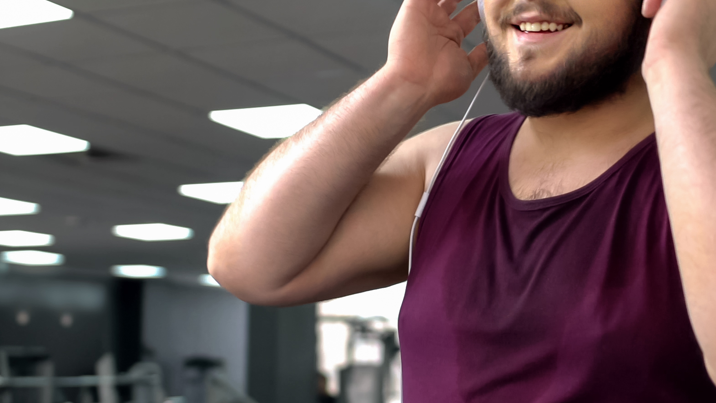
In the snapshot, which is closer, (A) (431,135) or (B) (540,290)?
(B) (540,290)

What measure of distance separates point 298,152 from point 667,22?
310 mm

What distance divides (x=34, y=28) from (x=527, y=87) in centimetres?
378

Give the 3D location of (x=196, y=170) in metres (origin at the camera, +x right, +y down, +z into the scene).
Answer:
(-1.09, -0.20, 7.23)

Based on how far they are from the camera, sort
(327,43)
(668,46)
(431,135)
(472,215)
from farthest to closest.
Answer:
(327,43), (431,135), (472,215), (668,46)

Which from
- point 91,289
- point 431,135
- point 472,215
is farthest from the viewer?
point 91,289

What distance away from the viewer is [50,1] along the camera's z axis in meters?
3.97

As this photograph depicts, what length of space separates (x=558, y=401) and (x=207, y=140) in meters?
5.68

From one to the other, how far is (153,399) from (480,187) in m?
8.13

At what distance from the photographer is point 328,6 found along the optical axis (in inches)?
156

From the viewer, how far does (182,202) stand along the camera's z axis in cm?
854

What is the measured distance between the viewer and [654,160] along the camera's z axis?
0.79m

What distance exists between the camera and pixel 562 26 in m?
0.81

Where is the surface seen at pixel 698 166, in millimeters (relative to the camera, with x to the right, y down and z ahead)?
(215, -22, 655)

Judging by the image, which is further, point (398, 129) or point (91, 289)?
point (91, 289)

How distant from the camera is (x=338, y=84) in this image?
5.03m

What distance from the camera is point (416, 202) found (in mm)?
960

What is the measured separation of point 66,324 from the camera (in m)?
15.4

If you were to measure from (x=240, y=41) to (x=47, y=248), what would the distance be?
8.41 meters

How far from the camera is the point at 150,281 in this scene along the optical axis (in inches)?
643

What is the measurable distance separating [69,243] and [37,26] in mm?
7595

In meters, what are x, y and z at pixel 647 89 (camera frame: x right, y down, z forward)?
(0.22, -0.08, 0.79)

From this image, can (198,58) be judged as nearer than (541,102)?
No
